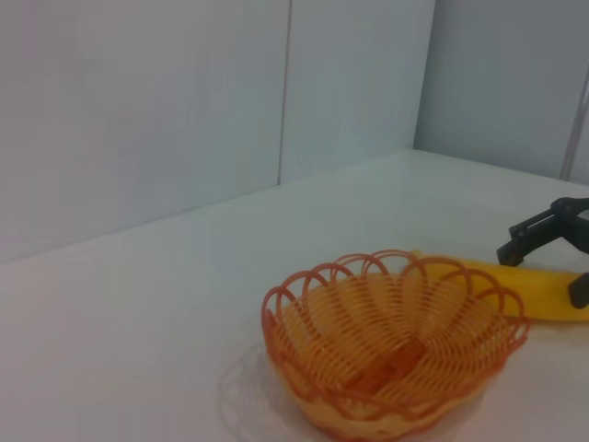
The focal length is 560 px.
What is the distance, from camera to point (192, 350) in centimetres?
35.1

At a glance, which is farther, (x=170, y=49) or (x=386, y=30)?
(x=386, y=30)

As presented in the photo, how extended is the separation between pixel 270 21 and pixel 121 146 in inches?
8.58

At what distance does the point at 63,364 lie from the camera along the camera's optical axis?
33.1cm

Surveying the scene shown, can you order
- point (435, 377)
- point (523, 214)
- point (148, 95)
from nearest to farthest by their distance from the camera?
1. point (435, 377)
2. point (148, 95)
3. point (523, 214)

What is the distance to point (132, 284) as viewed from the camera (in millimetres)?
429

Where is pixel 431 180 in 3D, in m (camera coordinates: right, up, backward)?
(0.193, 0.059, -0.760)

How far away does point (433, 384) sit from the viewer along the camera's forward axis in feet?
1.071

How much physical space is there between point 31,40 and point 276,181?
0.332m

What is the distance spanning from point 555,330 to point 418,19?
588 millimetres

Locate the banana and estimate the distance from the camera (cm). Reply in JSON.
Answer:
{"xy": [538, 293], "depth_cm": 40.1}

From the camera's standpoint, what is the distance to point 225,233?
1.751 ft

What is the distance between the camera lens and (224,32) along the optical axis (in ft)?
1.794

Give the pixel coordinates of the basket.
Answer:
(277, 318)

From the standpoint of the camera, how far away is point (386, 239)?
54.5 cm

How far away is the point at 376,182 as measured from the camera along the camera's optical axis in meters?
0.733

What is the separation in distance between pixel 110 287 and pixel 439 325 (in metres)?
0.238

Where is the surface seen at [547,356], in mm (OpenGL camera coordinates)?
(170, -87, -371)

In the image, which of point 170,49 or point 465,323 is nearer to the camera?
point 465,323
